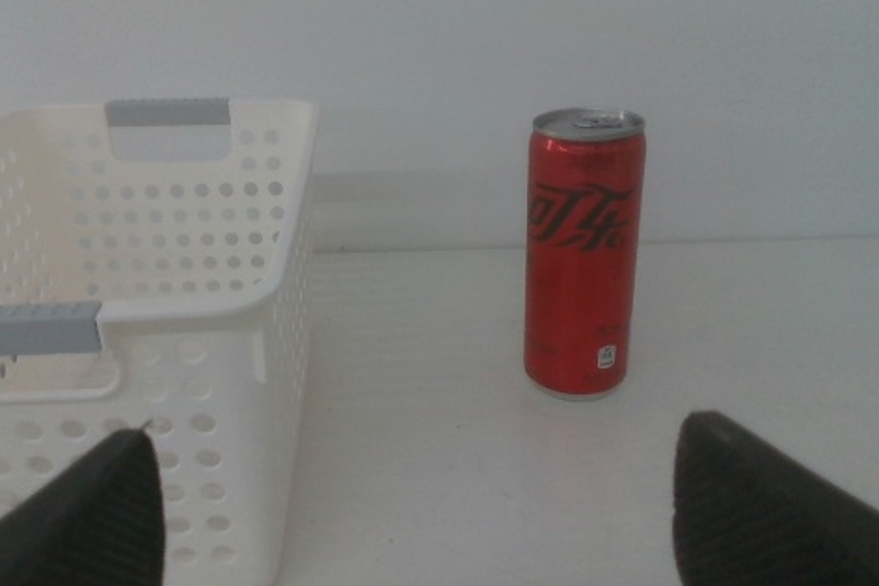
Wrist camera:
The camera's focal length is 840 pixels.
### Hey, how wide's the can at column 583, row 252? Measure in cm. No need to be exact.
5

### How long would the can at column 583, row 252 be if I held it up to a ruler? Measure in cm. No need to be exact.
15

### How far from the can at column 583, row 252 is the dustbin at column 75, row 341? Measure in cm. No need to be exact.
24

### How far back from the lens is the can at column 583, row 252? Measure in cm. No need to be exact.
40

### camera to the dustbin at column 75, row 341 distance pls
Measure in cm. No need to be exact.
26

